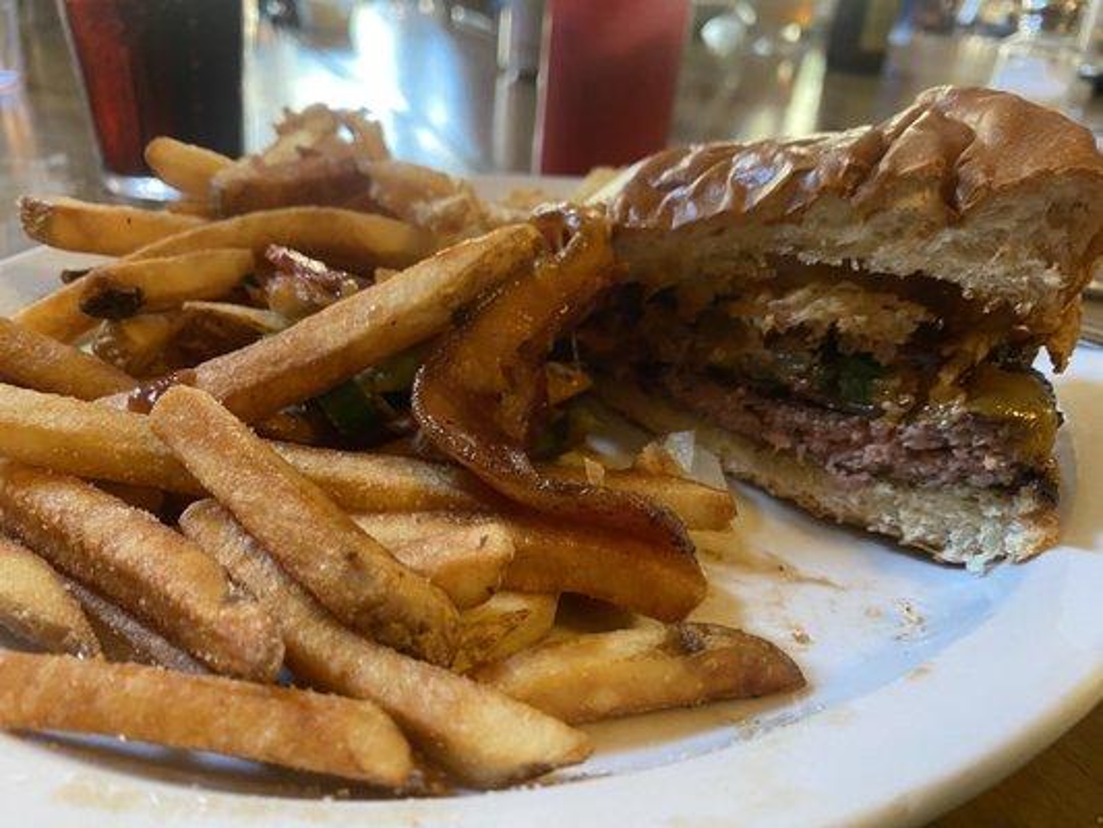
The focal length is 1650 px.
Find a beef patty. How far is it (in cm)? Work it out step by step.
Position in the image: (859, 437)
Endpoints: (652, 383), (1037, 470)
Size in pixels = sqrt((1037 - 652)**2 + (470 - 383)**2) = 395 px
Real size ~ 8.4 cm
Depth = focal length * real size / size in pixels = 1650 * 8.4 / 395 = 35.1 cm
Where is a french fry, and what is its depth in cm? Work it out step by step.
Position in the image: (361, 326)
Endpoints: (116, 404), (539, 239)
Size in pixels = sqrt((539 - 116)**2 + (404 - 239)**2) = 454 px
Real size ~ 8.6 cm
Depth = focal length * real size / size in pixels = 1650 * 8.6 / 454 = 31.3 cm
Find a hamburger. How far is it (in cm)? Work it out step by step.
Position in the image: (863, 315)
Endpoints: (611, 299), (1075, 328)
Size in pixels = sqrt((1075 - 611)**2 + (328 - 299)**2) = 465 px
Real size ~ 9.9 cm
Depth = focal length * real size / size in pixels = 1650 * 9.9 / 465 = 35.1 cm
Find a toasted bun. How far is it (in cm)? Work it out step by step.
Position in the image: (874, 501)
Endpoints: (597, 390), (1052, 543)
Size in pixels = sqrt((1052 - 597)**2 + (543 - 390)**2) = 480 px
Real size ~ 10.1 cm
Depth = focal length * real size / size in pixels = 1650 * 10.1 / 480 = 34.7 cm
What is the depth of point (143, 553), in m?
0.275
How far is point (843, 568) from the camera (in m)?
0.339
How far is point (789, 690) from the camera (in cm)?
29.4
